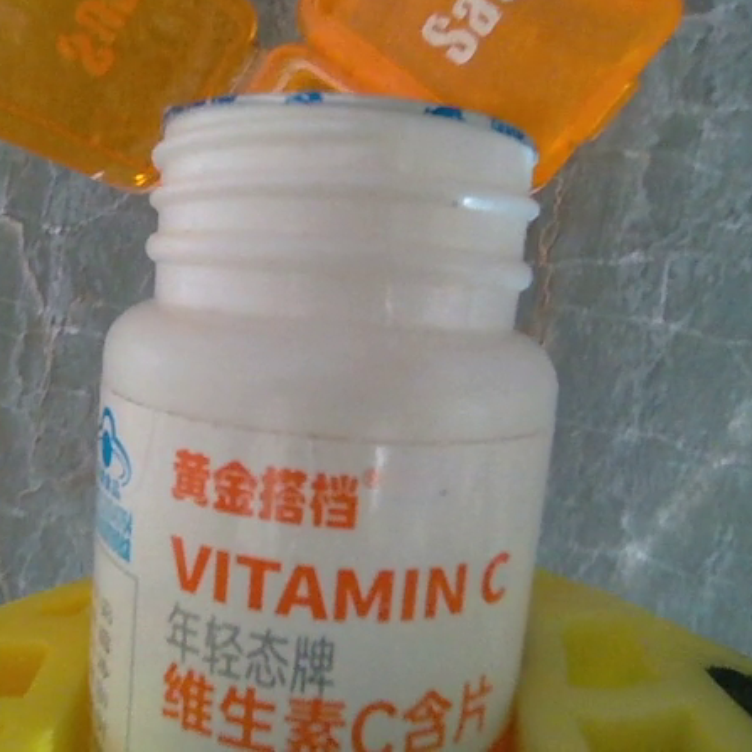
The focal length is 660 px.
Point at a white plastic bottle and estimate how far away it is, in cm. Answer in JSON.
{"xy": [325, 433], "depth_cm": 5.1}
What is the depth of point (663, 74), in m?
0.095
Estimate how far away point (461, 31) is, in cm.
7.9
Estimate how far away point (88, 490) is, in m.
0.132
